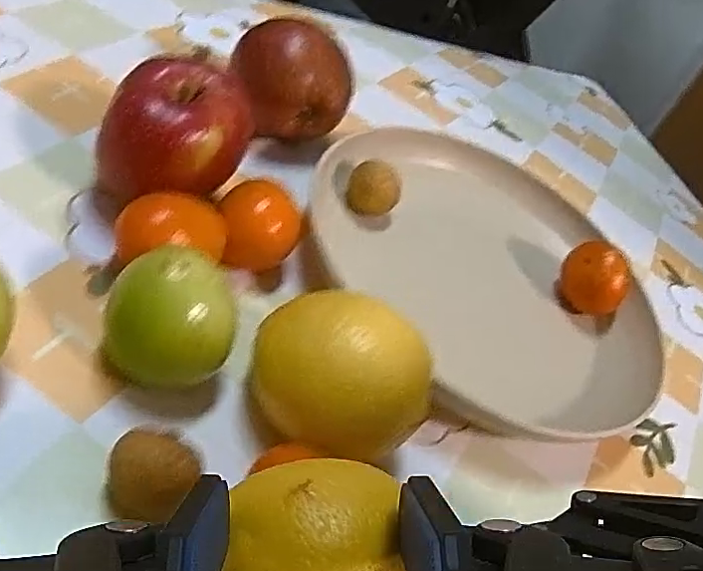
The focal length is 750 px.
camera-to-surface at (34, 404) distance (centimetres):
22.4
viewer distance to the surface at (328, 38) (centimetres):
36.5
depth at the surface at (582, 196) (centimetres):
49.8
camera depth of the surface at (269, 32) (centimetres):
35.2
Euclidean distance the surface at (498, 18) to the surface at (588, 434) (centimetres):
110.3
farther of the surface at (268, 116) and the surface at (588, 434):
surface at (268, 116)
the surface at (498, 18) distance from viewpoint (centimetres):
123.9
